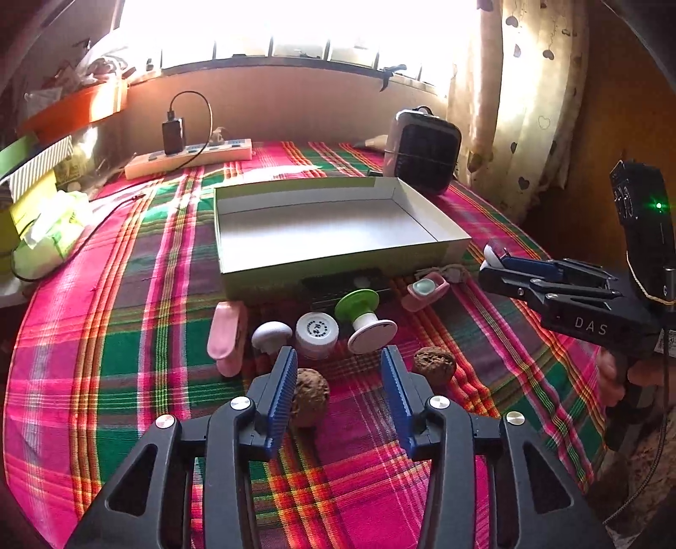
From the camera's point of view, which is nearer: the white jar at pixel (317, 332) or the small pink container at pixel (425, 289)?
The white jar
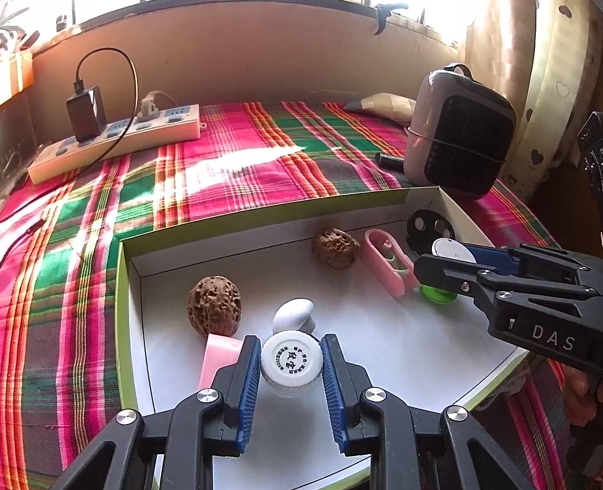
From the camera's point of view, which is nearer: the white-capped bottle at pixel (291, 359) or the white box at pixel (377, 371)?
The white-capped bottle
